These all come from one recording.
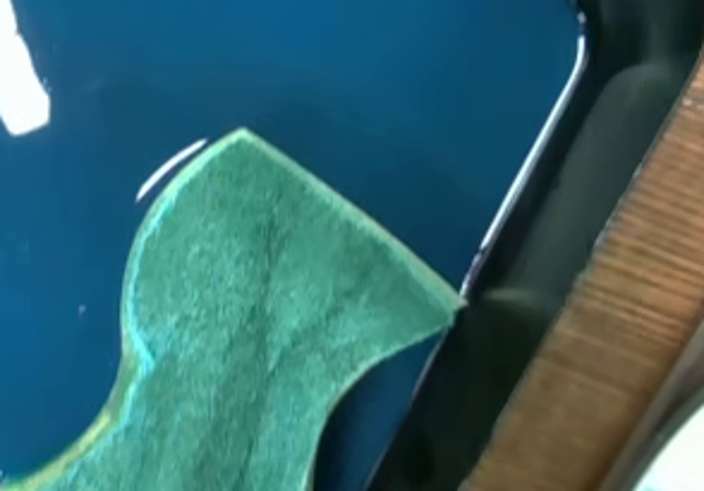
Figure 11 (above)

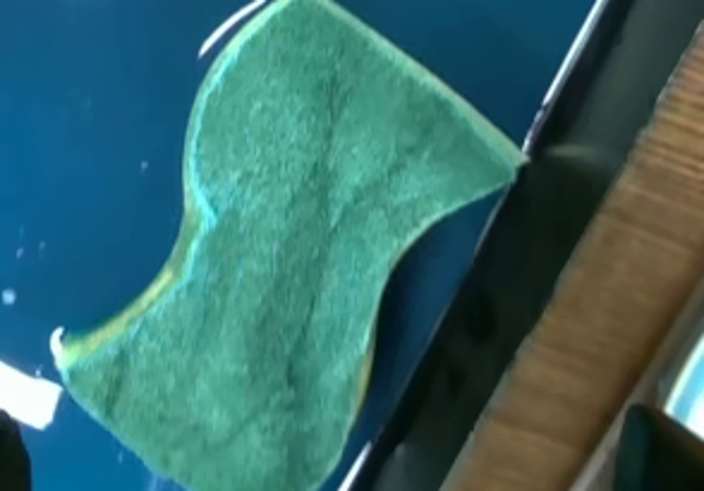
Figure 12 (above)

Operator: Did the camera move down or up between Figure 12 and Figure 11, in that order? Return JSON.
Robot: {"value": "up"}
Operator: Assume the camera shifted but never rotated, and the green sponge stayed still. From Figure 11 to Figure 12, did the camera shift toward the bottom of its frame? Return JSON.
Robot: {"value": "yes"}
